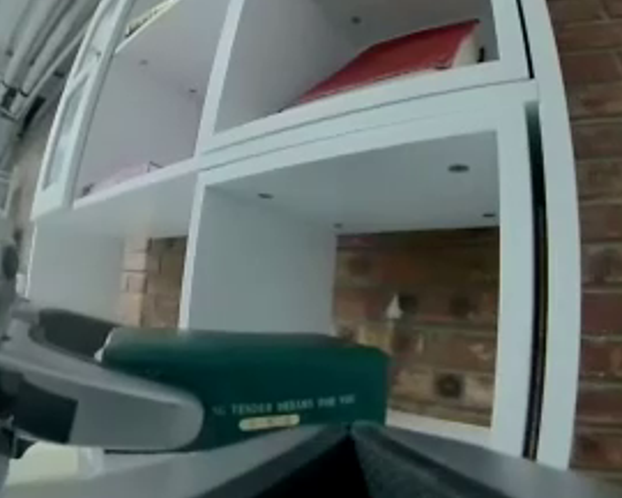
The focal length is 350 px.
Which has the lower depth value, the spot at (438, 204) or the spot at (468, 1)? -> Closer: the spot at (438, 204)
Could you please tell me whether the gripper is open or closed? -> Partly open, around a book
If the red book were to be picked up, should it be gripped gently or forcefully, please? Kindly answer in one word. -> Gently
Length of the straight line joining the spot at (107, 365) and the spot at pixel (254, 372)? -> Straight line: 2.7 inches.
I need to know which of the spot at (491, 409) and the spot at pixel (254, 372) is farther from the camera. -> Probably the spot at (491, 409).
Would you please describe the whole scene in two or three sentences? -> A white shelving unit with square compartments stands against a brick wall, which shows through the open backs of the lower compartments. A red book lies in an upper compartment, and a dark green book with pale lettering on its spine is in front of the lower shelves. Parts of a grey and black gripper are visible along the left and bottom edges.
